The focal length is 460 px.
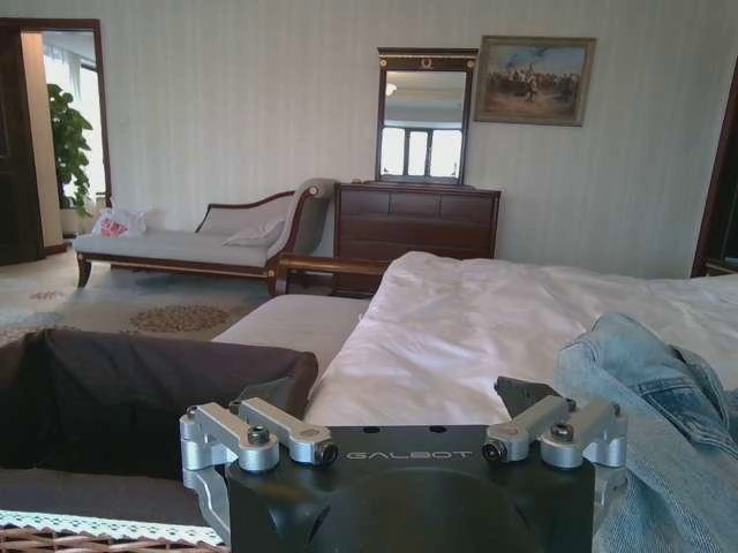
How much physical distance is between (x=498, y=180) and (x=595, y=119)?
82.0 centimetres

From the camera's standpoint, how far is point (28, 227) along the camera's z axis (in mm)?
3952

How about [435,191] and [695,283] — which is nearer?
[695,283]

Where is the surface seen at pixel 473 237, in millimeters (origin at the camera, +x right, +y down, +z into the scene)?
(728, -313, 3214)

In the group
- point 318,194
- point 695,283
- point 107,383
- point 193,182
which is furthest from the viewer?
point 193,182

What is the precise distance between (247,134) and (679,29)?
10.777 ft

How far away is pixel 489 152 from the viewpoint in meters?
3.521

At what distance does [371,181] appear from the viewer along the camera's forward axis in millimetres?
3570

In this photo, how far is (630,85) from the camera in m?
3.304

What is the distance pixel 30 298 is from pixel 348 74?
108.99 inches

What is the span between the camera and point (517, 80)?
11.101 ft

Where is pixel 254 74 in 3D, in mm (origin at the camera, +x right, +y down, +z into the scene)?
(-920, -1653, 3600)

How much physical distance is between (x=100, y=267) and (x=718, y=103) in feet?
16.583

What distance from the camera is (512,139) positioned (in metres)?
3.483

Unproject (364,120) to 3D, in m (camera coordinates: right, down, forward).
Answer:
(-0.041, -1.275, 3.580)

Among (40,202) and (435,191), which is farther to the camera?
(40,202)

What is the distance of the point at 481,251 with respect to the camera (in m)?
3.231

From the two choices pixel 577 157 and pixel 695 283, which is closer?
pixel 695 283

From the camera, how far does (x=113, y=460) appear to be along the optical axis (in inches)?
26.19

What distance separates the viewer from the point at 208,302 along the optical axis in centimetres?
318.3

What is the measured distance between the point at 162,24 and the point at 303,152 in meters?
1.500

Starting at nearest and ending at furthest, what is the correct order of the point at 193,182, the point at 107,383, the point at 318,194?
the point at 107,383 → the point at 318,194 → the point at 193,182

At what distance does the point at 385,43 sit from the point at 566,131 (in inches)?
60.20
